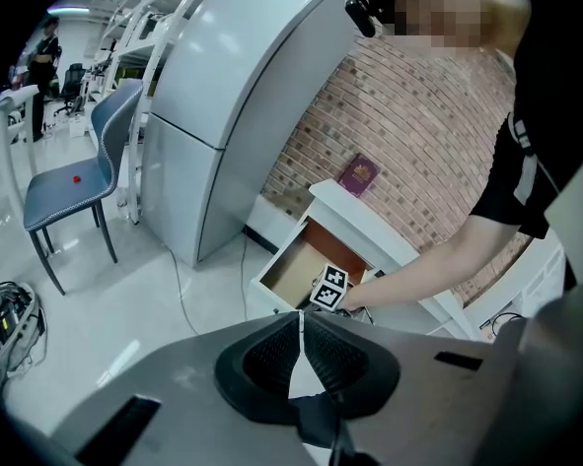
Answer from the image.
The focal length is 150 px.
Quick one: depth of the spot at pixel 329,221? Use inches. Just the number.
17.6

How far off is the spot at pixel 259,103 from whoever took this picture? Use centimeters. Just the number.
42.1

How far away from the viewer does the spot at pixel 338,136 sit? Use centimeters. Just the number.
78.2

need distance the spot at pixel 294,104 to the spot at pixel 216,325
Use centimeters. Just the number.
114.4

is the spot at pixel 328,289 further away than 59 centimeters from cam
no

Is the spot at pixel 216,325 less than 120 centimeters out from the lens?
yes

